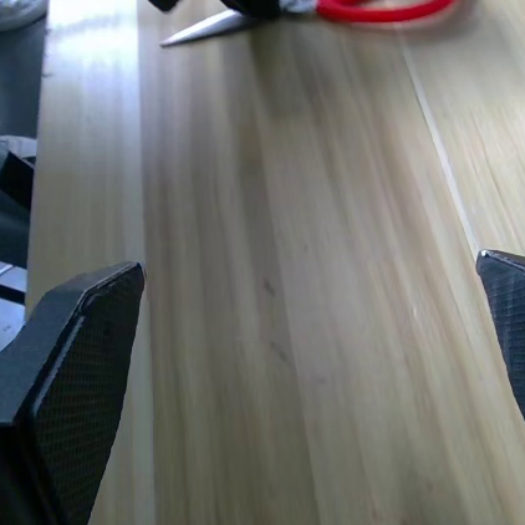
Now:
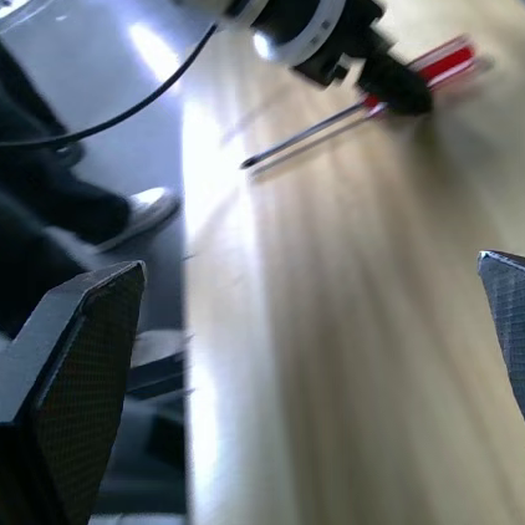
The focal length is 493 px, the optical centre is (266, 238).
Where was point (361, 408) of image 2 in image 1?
[213, 96]
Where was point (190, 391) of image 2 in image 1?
[44, 75]
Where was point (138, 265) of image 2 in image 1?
on the gripper
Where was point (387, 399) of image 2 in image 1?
[238, 91]
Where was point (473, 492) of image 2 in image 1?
[297, 159]
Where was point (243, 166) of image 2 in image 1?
out of view
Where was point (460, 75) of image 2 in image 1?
out of view
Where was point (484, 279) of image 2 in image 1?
on the gripper
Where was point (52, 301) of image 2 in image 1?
on the gripper
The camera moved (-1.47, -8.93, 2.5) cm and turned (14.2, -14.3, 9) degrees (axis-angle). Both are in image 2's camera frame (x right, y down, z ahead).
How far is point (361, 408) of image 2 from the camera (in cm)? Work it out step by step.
Same point in image 1: (213, 96)
Lens distortion: small
Corrected for the turn = (213, 96) rotated by (-14.2, 14.3, -9) degrees = (325, 222)
Parallax in y = 222 − 408 = -186 px
Pixels from centre = 222 − 238 = -16 px
Depth = (focal length × move down − pixels from centre × move ahead) ÷ parallax = (493 × (-8.93) − (-16) × 2.5) ÷ (-186) = (-4402.49 − (-40)) ÷ (-186) = -4362.49 ÷ (-186) = 23.5 cm
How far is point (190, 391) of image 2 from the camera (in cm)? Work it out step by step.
Same point in image 1: (44, 75)
Lens distortion: small
Corrected for the turn = (44, 75) rotated by (-14.2, 14.3, -9) degrees = (175, 233)
Parallax in y = 233 − 391 = -158 px
Pixels from centre = 233 − 238 = -5 px
Depth = (focal length × move down − pixels from centre × move ahead) ÷ parallax = (493 × (-8.93) − (-5) × 2.5) ÷ (-158) = (-4402.49 − (-12.5)) ÷ (-158) = -4389.99 ÷ (-158) = 27.8 cm
